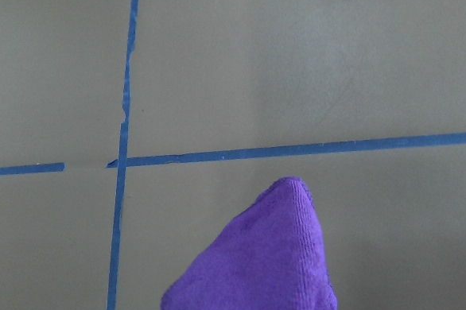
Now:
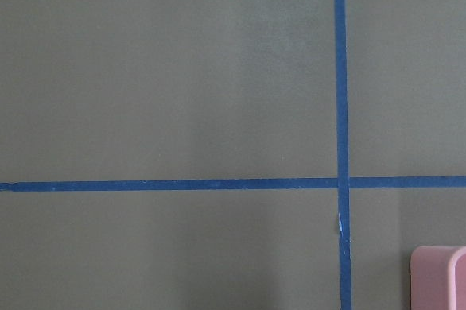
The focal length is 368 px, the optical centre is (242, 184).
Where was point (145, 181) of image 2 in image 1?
[321, 144]
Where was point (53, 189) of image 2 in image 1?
[223, 158]
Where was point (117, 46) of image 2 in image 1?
[284, 18]
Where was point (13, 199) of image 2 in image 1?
[181, 170]
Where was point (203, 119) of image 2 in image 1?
[381, 78]
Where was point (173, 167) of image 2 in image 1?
[352, 127]
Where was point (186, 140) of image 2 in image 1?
[364, 100]
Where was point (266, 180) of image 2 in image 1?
[462, 134]
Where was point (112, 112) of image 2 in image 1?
[282, 79]
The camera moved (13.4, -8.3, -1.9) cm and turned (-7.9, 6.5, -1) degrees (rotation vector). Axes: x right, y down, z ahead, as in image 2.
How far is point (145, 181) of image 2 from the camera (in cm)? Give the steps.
Match in image 1: (321, 144)
Lens distortion: small
Without the rotation = (321, 144) rotated by (7.9, -6.5, 1) degrees = (281, 94)
Disparity in x = 281 - 145 = 136 px
Pixels from centre = 281 - 242 = 39 px
Depth = (focal length * move right - pixels from centre * move ahead) / disparity = (368 * 13.4 - 39 * (-1.9)) / 136 = (4931.2 - (-74.1)) / 136 = 5005.3 / 136 = 36.8 cm
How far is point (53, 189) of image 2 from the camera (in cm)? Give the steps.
Match in image 1: (223, 158)
Lens distortion: small
Without the rotation = (223, 158) rotated by (7.9, -6.5, 1) degrees = (181, 105)
Disparity in x = 181 - 53 = 128 px
Pixels from centre = 181 - 242 = -61 px
Depth = (focal length * move right - pixels from centre * move ahead) / disparity = (368 * 13.4 - (-61) * (-1.9)) / 128 = (4931.2 - 115.9) / 128 = 4815.3 / 128 = 37.6 cm
